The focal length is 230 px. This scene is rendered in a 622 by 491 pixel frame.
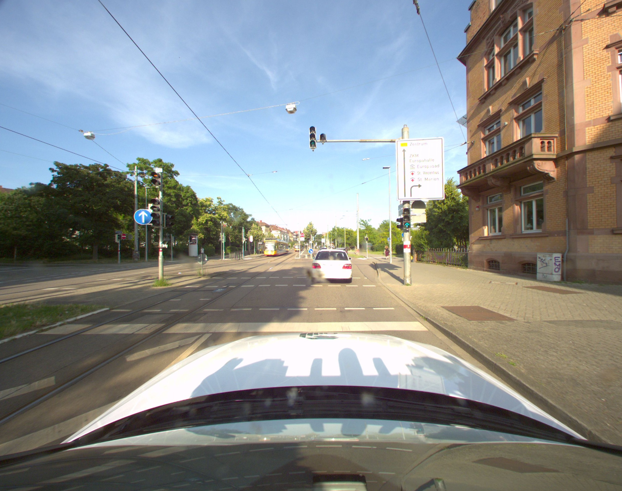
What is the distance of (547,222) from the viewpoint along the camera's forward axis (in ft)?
30.3

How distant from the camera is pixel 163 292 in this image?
8.10 metres

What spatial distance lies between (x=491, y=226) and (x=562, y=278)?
4584mm

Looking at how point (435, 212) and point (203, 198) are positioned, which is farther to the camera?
point (203, 198)

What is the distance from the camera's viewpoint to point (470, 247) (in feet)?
44.9

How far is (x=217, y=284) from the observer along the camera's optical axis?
9.85m

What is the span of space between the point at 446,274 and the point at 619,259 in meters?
5.25

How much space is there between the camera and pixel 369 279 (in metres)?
11.5

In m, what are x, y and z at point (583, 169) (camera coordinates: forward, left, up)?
(8.13, -9.36, 2.58)

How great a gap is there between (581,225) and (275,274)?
42.4 ft

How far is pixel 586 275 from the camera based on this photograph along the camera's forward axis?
26.3 ft

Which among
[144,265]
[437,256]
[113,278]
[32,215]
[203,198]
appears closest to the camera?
[113,278]

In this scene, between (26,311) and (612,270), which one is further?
(612,270)

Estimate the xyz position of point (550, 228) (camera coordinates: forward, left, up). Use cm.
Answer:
(913, -922, 62)

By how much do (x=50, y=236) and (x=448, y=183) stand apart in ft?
142

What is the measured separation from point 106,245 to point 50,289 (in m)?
33.9

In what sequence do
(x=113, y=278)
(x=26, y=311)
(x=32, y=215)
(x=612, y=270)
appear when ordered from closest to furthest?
(x=26, y=311)
(x=612, y=270)
(x=113, y=278)
(x=32, y=215)

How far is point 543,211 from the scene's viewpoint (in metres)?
9.30

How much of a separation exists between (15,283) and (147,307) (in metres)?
11.2

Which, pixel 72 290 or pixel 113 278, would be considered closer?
pixel 72 290

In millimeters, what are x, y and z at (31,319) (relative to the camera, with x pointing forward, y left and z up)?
(4823, 5887, -1535)

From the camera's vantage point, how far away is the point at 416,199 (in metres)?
9.16

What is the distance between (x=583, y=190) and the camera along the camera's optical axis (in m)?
8.14
